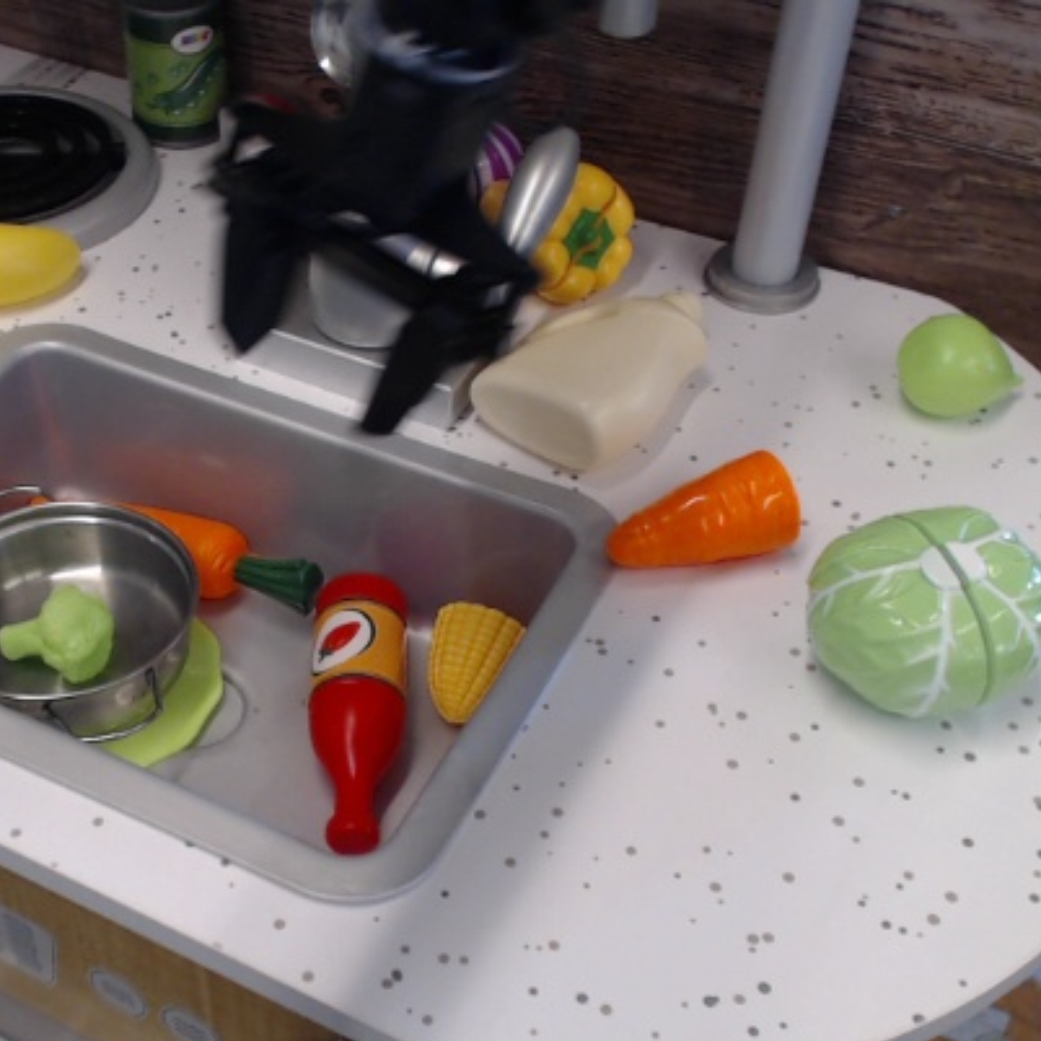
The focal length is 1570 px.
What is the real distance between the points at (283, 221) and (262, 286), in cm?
2.2
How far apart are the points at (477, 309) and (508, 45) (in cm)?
7.0
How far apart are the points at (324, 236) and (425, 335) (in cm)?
4.1
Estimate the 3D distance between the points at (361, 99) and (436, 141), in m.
0.022
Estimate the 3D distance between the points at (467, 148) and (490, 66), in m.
0.033
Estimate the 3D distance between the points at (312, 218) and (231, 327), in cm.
4.2
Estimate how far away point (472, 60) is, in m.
0.389
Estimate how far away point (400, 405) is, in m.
0.451
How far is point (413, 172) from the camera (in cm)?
40.9
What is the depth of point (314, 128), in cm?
44.1
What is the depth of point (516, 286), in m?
0.420
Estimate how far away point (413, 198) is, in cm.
41.3
